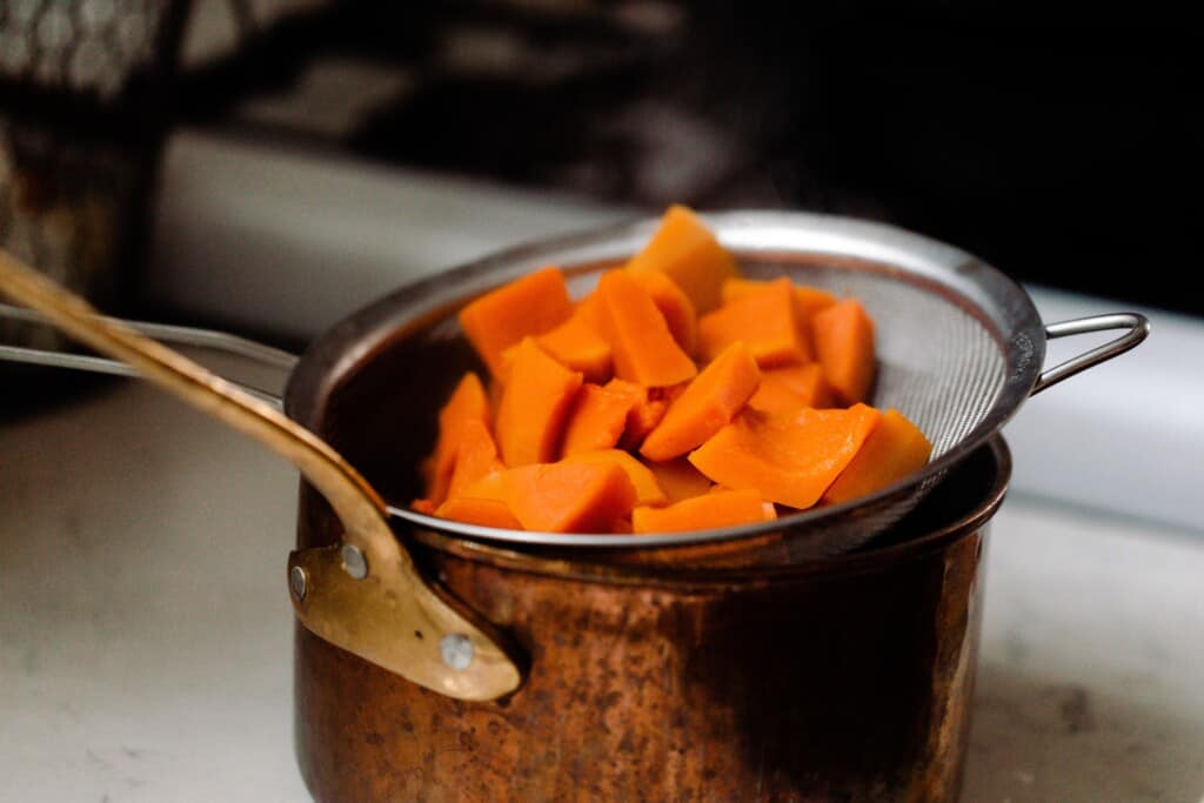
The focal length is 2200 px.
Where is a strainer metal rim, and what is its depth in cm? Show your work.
Pixel: (742, 240)
Edges: (291, 379), (1037, 318)
Span in pixels = √((1037 − 291)² + (379 − 318)²) = 748 px
Real span ≈ 20.3 cm
Depth = focal length × real span ÷ span in pixels = 2200 × 20.3 ÷ 748 = 59.7 cm
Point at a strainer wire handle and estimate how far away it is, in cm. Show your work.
Pixel: (1097, 353)
Edges: (1030, 394), (1144, 315)
Span in pixels = √((1144 − 1030)² + (394 − 315)²) = 139 px
Real span ≈ 3.4 cm
Depth = focal length × real span ÷ span in pixels = 2200 × 3.4 ÷ 139 = 53.8 cm
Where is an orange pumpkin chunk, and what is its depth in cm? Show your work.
Pixel: (787, 450)
Edges: (697, 467), (868, 434)
Span in pixels = √((868 − 697)² + (467 − 434)²) = 174 px
Real span ≈ 4.2 cm
Depth = focal length × real span ÷ span in pixels = 2200 × 4.2 ÷ 174 = 53.1 cm
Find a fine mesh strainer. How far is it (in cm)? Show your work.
Pixel: (894, 272)
Edges: (298, 374), (1146, 333)
Span in pixels = √((1146 − 298)² + (374 − 333)²) = 849 px
Real span ≈ 23.4 cm
Depth = focal length × real span ÷ span in pixels = 2200 × 23.4 ÷ 849 = 60.6 cm
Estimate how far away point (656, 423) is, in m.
0.551
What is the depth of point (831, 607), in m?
0.494
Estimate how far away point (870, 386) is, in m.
0.624
